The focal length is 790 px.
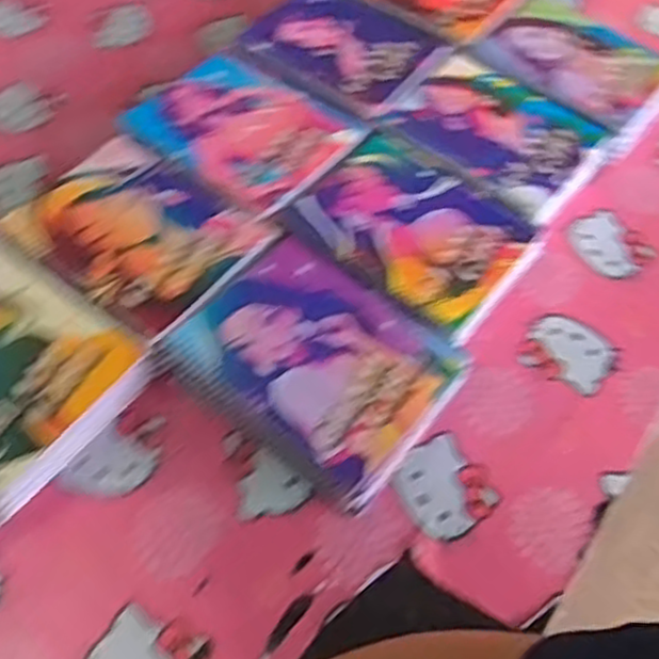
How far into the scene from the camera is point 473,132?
0.809m

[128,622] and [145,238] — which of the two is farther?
[145,238]

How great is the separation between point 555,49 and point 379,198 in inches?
12.46

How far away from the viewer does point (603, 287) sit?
2.543ft

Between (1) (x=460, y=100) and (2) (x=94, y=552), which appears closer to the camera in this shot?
(2) (x=94, y=552)

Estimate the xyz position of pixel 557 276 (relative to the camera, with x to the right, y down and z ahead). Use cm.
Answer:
(22.5, -5.3, 77.2)

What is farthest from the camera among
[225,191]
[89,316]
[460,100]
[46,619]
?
[460,100]

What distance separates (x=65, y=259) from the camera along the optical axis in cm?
69.8

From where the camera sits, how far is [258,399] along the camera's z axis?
62.7cm

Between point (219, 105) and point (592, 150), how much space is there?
1.291 feet

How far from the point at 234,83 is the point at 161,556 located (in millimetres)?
487

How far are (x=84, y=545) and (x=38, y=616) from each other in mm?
55

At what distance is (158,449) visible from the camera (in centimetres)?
65.9

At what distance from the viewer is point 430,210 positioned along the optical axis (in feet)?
2.455

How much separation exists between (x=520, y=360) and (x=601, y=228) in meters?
0.198

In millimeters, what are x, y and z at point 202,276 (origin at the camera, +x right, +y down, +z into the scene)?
(-112, -47, 698)

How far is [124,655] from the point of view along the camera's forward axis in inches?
22.90

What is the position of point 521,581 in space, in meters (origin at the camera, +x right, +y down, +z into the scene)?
(0.146, 0.189, 0.614)

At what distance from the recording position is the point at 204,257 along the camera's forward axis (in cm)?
70.8

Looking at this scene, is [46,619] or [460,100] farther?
[460,100]

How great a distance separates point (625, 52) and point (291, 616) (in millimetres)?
698

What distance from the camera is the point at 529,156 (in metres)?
0.793

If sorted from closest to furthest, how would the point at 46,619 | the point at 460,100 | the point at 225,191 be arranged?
the point at 46,619 → the point at 225,191 → the point at 460,100
